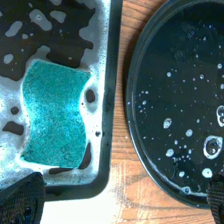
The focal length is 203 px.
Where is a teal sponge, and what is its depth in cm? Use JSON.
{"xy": [53, 115], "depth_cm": 22.7}
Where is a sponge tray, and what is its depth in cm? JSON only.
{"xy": [94, 184], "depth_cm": 26.3}
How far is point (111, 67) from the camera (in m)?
0.268
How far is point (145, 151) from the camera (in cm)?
29.3
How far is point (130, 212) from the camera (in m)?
0.298
